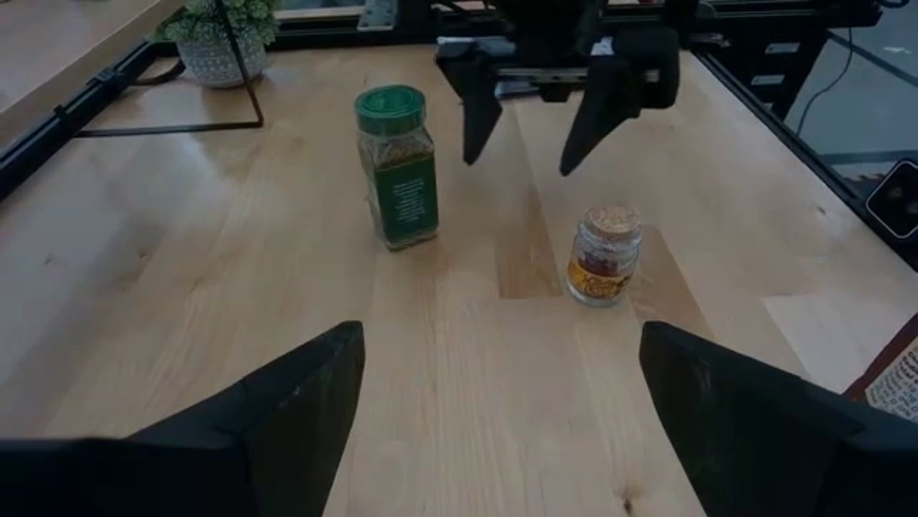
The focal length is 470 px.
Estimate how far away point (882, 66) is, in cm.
225.3
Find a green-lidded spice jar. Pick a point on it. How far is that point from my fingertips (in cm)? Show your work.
Where the fingertips would meet: at (505, 345), depth: about 11.0 cm
Green-lidded spice jar: at (393, 144), depth: about 27.9 cm
Forward = object depth - fingertip depth = 27.9 - 11.0 = 16.9 cm
Right of the fingertips: about -5.1 cm
Down from the fingertips: about -9.1 cm
Straight-line distance = sqrt(forward^2 + right^2 + down^2) = sqrt(16.9^2 + (-5.1)^2 + (-9.1)^2) = 19.9 cm
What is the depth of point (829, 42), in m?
0.64
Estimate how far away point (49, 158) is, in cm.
44.8
